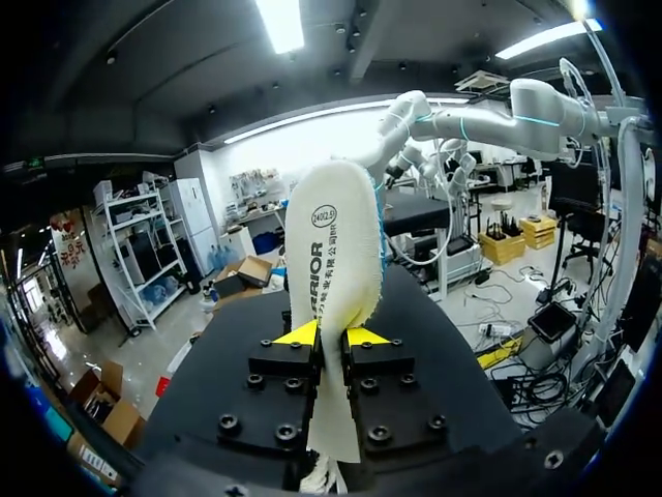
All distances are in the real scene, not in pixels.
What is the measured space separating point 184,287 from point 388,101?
5384mm

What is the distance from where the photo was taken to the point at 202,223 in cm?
361.8

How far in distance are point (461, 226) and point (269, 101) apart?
4.146 meters

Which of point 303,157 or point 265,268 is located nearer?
point 265,268

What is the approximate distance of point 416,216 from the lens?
1.270 metres

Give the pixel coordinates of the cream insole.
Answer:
(337, 250)

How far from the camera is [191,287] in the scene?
2.893 m

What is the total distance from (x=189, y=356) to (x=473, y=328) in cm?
155.4

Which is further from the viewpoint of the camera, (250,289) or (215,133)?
(215,133)

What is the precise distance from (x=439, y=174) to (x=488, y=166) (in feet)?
11.486

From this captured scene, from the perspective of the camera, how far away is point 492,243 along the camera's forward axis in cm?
173.6

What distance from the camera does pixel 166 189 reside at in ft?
9.532

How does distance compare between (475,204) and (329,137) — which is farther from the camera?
(329,137)

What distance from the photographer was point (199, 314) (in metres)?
2.256

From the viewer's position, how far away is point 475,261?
1.624 meters

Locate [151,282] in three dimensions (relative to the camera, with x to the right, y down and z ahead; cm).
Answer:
(-257.4, 55.1, 227.4)

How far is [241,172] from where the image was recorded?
444.6cm

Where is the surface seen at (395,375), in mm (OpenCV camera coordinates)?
(24, 50, 69)
